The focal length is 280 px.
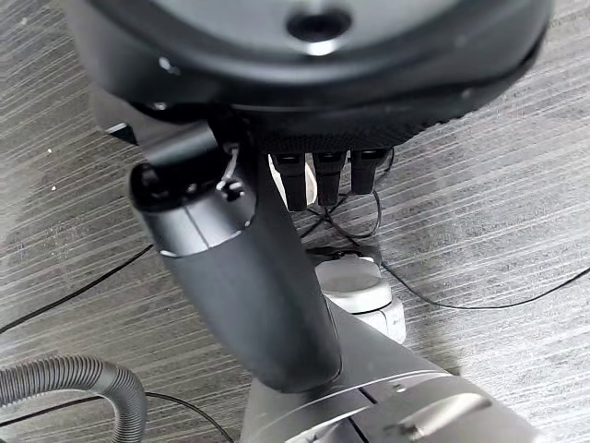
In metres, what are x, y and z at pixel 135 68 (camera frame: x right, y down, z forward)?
(-0.027, -0.028, 0.048)

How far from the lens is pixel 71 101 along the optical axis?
778mm

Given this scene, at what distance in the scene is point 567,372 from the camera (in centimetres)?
51.5

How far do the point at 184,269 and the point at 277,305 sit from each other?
0.031 metres

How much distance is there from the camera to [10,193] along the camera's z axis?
0.815 meters

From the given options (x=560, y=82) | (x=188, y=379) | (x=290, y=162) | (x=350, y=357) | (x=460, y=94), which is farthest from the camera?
(x=188, y=379)

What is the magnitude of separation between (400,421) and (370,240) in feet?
1.634

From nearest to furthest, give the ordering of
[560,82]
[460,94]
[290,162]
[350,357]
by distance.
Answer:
[460,94], [290,162], [350,357], [560,82]

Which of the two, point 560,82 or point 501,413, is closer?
point 501,413

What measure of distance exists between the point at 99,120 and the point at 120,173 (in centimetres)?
79.6

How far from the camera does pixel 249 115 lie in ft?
0.203

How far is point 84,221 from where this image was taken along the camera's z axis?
0.751 meters

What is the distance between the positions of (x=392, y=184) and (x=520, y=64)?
1.854ft

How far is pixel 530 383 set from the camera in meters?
0.529

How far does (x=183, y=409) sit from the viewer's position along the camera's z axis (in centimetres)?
67.4

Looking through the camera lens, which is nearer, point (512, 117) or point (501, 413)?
point (501, 413)

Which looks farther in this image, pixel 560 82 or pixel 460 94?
pixel 560 82

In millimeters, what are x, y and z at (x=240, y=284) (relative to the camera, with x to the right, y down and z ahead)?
(-16, 16, 79)

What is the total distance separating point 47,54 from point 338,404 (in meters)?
1.177

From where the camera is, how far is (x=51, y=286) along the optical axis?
0.768 metres

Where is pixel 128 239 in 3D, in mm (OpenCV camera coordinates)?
(-431, 25, 720)

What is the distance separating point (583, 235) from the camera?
51.5 cm
